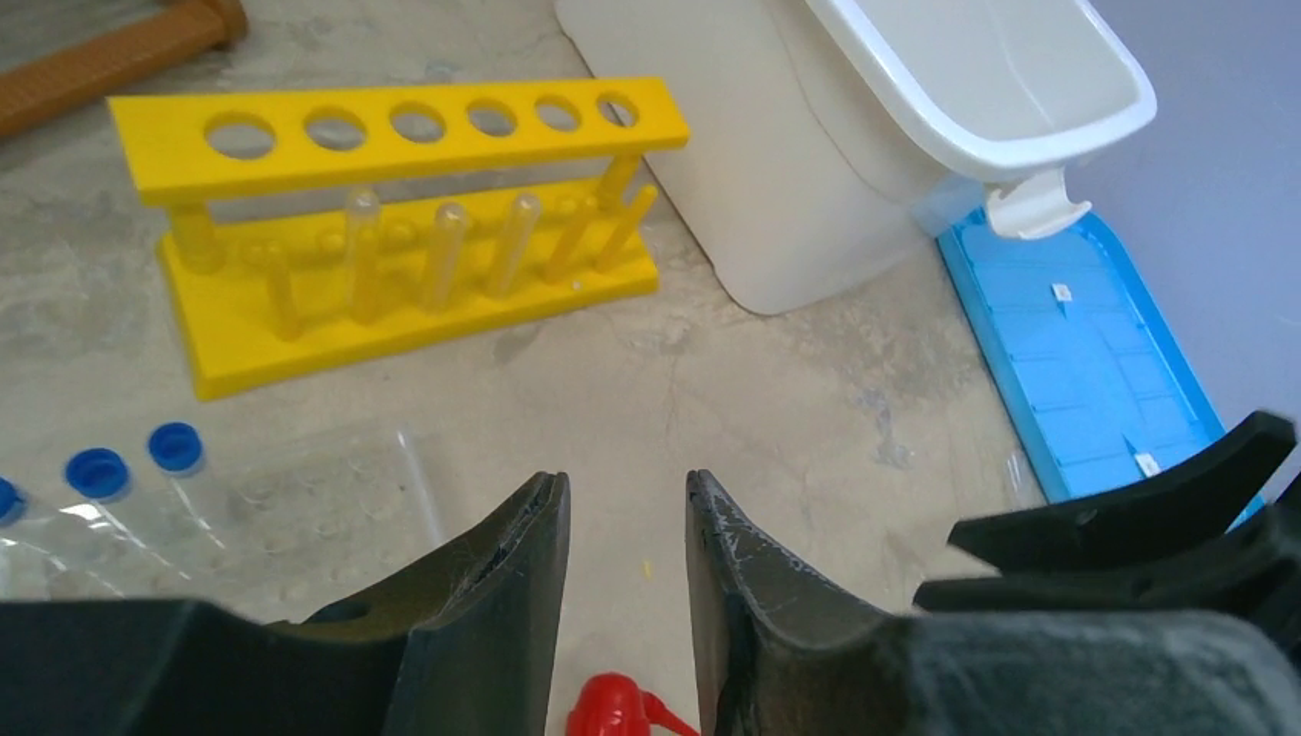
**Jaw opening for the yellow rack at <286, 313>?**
Somewhere near 113 mm.

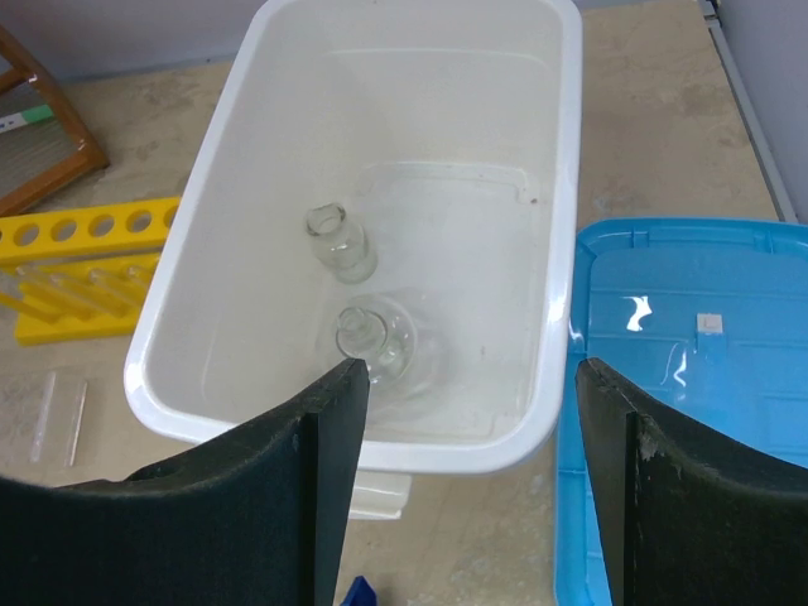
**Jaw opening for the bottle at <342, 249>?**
Somewhere near 45 mm.

